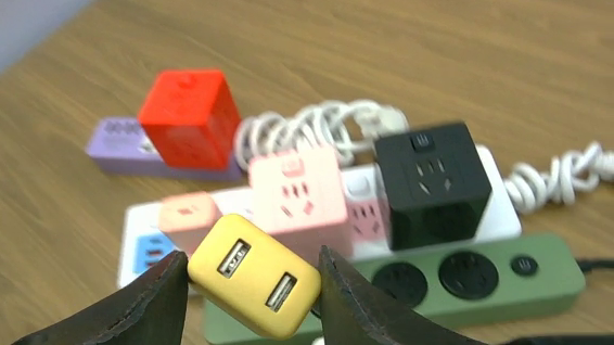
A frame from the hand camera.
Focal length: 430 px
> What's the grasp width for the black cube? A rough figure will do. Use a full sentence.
The width across the black cube works out to 6 centimetres.
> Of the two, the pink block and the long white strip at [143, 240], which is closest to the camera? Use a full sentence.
Looking at the pink block and the long white strip at [143, 240], what sits nearer the lens is the pink block.
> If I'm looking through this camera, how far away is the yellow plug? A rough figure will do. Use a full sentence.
As far as I can tell, the yellow plug is 13 centimetres from the camera.
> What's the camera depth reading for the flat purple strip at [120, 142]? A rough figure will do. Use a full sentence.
The flat purple strip at [120, 142] is at a depth of 42 centimetres.
